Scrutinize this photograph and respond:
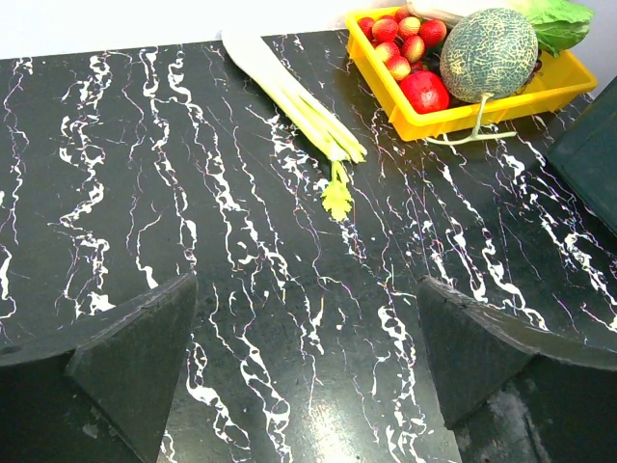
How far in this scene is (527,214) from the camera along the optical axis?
21.36 inches

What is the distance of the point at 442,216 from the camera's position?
1.698ft

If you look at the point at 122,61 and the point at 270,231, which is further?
the point at 122,61

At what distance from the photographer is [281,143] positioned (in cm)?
53.7

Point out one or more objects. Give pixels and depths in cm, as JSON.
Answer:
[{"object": "yellow tray", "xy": [568, 82], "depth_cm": 64.5}, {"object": "worktop", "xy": [145, 193], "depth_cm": 46.6}]

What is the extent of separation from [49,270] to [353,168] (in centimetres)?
39.1

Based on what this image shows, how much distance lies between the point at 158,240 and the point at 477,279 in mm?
398

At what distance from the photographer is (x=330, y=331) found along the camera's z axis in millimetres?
420

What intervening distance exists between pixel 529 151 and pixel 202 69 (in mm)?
539

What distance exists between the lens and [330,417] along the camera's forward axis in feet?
1.245

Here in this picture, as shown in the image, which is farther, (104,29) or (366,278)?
(104,29)

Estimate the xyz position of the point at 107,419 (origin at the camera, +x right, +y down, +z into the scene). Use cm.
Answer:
(-4.7, 4.2, 8.6)

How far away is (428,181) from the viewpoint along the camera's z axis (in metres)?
0.543

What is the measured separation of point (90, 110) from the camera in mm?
513

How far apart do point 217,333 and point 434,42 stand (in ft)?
1.738

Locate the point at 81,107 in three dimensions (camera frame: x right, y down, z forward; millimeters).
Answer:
(-315, -176, 514)

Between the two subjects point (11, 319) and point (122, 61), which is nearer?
point (11, 319)

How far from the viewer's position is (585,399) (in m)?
0.057
